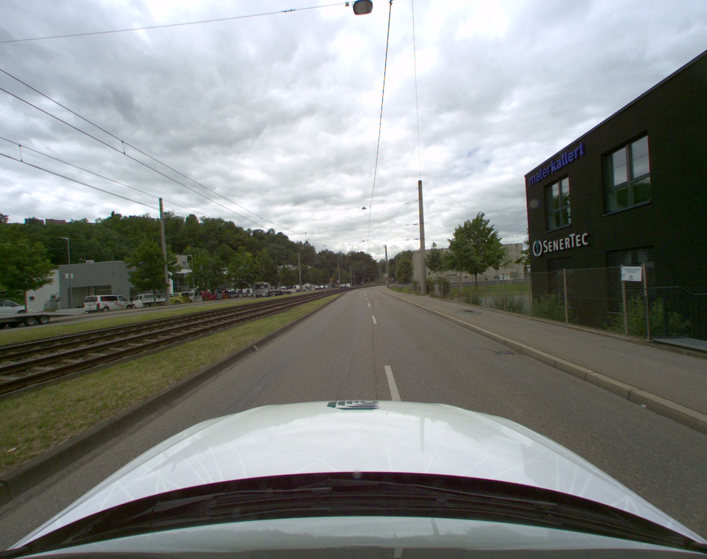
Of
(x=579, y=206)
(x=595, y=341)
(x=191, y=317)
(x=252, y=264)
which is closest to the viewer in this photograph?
(x=595, y=341)

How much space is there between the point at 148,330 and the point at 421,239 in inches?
1085

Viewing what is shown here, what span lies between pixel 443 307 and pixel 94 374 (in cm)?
1490

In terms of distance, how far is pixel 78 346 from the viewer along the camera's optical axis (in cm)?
936

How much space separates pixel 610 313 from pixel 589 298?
29.0 inches

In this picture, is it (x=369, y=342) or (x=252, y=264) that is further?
(x=252, y=264)

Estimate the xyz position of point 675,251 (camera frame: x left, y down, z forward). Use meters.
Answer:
(-9.97, -0.86, 9.86)

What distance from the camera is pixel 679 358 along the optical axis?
5384 mm

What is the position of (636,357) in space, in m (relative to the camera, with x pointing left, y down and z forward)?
(-5.02, 1.38, 5.62)

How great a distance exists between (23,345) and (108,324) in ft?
15.9

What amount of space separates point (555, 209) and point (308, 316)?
13.4 meters

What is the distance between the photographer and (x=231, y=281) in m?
58.8

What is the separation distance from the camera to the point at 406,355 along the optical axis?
6.58m

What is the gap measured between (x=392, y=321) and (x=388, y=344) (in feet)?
15.4

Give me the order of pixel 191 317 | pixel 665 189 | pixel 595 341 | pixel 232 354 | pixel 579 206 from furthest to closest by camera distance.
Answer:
pixel 191 317
pixel 579 206
pixel 665 189
pixel 595 341
pixel 232 354

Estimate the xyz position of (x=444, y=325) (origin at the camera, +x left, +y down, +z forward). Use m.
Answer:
(-3.20, 1.60, 11.06)

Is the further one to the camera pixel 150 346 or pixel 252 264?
pixel 252 264

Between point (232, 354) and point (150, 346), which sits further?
point (150, 346)

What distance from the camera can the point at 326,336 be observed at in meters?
9.14

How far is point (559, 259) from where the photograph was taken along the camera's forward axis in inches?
623

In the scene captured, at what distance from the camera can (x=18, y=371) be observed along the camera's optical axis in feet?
21.1

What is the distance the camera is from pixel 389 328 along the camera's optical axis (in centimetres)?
1042

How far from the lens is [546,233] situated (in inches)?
656
